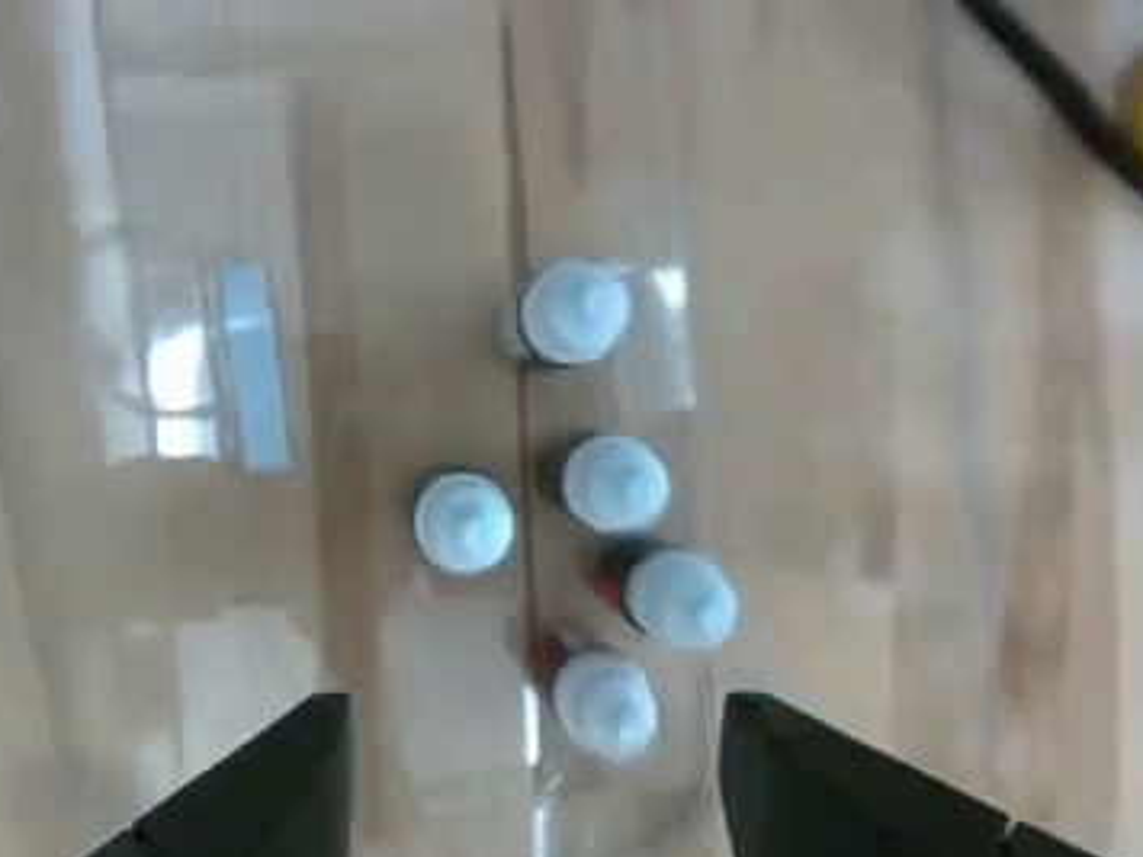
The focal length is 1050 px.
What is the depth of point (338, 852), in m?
0.097
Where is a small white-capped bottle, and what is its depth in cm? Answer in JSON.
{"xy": [611, 476], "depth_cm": 19.0}
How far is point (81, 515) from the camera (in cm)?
21.3
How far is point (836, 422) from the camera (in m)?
0.231
